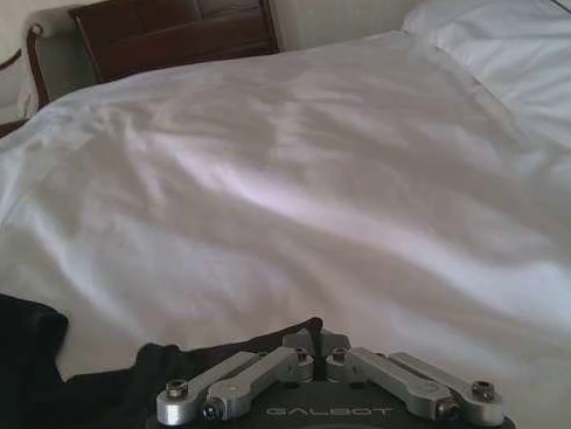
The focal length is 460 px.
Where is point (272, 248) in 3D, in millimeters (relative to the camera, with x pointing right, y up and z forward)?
(-12, -32, 425)

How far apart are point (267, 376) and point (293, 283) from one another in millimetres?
233

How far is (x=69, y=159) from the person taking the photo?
0.783 metres

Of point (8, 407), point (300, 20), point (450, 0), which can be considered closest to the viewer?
point (8, 407)

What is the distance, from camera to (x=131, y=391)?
301 mm

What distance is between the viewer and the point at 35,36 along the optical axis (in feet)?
8.418

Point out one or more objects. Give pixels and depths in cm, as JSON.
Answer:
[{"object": "clothes", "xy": [4, 398], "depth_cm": 28.7}]

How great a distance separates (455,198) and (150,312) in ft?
0.920

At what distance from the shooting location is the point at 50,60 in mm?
2716

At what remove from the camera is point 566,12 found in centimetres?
69.1

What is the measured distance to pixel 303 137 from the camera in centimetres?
59.8

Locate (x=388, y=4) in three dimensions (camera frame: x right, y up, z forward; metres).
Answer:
(0.686, 1.401, 3.097)

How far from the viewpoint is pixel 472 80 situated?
74.8cm

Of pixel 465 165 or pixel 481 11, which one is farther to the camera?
pixel 481 11

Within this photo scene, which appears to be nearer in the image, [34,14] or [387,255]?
[387,255]

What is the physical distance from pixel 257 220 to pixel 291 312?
0.498 ft

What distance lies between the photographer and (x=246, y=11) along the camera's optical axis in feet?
8.905

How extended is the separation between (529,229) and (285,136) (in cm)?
35.9
